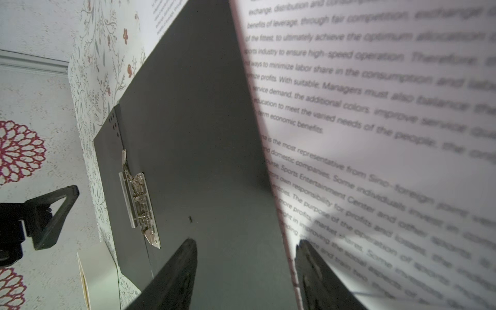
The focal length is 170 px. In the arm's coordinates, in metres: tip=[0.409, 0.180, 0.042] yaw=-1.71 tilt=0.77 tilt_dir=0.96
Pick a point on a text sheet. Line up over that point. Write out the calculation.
Text sheet: pixel (376, 107)
Where the gripper would land: (269, 228)
Gap right in the image ≈ 0.050 m
Gap up in the image ≈ 0.070 m
Image right, in the arm's axes = (cos(yaw), sin(yaw)) = (cos(-1.71), sin(-1.71)) = (-0.139, -0.990)
Image up, in the arm's axes = (-sin(yaw), cos(yaw)) = (0.990, -0.139)
Move = gap right × image right + gap up × image up = 0.050 × (-0.139, -0.990) + 0.070 × (0.990, -0.139) = (0.062, -0.059) m
Target = tip + move = (0.409, 0.180) + (0.062, -0.059) = (0.471, 0.121) m
Length of the move = √(0.062² + (-0.059)²) = 0.086 m
Lined up before the move (within 0.02 m)? 0.086 ≥ 0.02, so no
